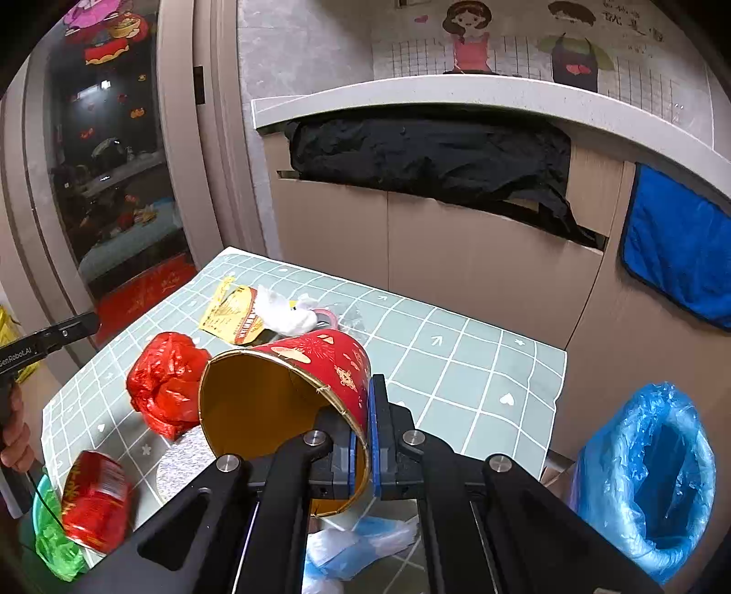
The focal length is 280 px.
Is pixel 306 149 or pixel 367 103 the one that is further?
pixel 306 149

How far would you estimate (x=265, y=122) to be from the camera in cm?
66.9

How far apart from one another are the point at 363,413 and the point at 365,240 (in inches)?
24.29

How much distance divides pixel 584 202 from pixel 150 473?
2.116 ft

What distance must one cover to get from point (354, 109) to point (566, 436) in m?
0.887

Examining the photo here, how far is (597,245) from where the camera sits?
1.032 ft

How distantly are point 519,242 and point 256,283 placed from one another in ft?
1.470

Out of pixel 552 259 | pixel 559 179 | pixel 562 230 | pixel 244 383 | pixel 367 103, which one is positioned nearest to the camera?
pixel 244 383

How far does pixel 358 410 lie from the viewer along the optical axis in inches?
3.56

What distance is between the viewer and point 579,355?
0.409m

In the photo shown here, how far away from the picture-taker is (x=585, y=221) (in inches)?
12.30

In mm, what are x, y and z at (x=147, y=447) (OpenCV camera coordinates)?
(-235, 150, 210)

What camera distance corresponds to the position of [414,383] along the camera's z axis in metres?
0.272

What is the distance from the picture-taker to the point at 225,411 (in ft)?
0.356

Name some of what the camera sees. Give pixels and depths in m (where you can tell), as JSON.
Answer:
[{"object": "blue bag", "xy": [649, 480]}, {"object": "green grid-pattern tablecloth", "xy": [457, 366], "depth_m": 0.280}, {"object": "red can", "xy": [96, 498]}, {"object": "red paper cup", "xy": [320, 361], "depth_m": 0.100}]

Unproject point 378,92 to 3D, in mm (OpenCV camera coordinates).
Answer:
(27, -407, 411)

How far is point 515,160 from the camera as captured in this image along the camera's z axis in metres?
0.342

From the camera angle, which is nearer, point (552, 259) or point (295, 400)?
point (295, 400)
